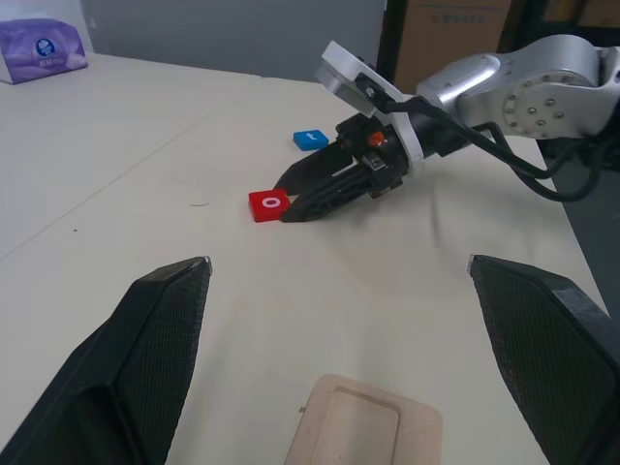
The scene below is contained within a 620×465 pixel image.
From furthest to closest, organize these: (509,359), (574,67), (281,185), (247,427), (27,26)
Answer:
(27,26) > (281,185) > (574,67) > (247,427) > (509,359)

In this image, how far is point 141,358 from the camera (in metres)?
0.064

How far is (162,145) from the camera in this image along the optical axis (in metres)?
0.395

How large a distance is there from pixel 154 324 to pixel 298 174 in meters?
0.270

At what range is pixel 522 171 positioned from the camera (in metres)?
0.255

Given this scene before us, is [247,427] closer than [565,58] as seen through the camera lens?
Yes

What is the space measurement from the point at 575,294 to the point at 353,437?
13.2cm

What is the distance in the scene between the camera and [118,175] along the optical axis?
342 millimetres

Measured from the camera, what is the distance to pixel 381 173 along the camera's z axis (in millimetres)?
275

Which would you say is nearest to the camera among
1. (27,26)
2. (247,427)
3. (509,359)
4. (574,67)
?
(509,359)

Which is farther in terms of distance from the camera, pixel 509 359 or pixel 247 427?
pixel 247 427

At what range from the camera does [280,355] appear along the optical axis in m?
0.200

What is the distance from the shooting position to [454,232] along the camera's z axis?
0.297 meters

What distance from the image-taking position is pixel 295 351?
20.3 centimetres

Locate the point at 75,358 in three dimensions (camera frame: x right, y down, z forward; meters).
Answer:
(-0.038, 0.020, 0.060)

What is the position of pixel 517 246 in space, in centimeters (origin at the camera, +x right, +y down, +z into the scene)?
(16.0, 0.9, 29.2)

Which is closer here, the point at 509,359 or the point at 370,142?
the point at 509,359

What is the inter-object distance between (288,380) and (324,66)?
207mm

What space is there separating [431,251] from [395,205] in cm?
5.9

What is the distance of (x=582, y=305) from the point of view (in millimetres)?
68

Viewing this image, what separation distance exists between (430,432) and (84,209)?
0.942 ft

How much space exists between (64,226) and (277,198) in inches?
6.35

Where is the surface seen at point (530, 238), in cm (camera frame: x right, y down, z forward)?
(17.4, 0.3, 30.0)
